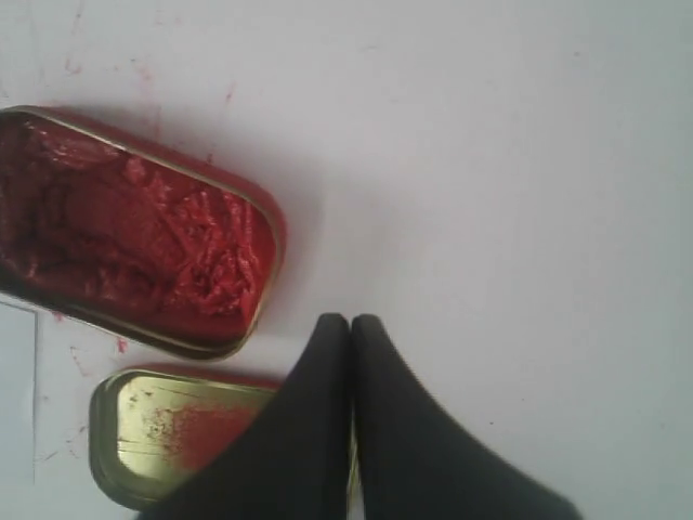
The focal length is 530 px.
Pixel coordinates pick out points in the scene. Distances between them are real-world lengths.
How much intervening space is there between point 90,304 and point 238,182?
0.278ft

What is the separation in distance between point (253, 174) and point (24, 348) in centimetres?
14.5

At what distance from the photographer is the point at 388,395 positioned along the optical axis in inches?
3.42

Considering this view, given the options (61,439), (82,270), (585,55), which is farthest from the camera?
(61,439)

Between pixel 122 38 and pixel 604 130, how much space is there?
0.651 feet

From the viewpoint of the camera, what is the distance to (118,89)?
224mm

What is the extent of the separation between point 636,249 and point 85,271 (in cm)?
23.8

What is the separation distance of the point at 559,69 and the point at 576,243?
0.240ft

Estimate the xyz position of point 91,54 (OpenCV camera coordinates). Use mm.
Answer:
(-104, -75, 221)

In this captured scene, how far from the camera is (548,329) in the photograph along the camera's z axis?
0.246 meters

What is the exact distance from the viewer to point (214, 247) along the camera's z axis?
0.237m

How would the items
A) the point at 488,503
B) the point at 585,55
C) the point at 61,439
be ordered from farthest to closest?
the point at 61,439
the point at 585,55
the point at 488,503

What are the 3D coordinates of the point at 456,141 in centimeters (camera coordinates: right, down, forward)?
(4.6, -4.0, 22.3)

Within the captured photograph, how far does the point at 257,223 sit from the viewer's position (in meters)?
0.230

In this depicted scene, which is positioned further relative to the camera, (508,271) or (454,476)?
(508,271)

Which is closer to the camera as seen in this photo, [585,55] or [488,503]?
[488,503]

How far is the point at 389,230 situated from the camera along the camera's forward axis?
0.774ft

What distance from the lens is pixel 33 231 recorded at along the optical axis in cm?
22.9

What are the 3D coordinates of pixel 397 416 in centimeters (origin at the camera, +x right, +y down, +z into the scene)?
(0.8, 2.7, 8.1)

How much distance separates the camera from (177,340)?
0.784 ft

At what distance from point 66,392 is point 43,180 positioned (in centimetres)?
11.3

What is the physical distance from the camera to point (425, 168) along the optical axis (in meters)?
0.227
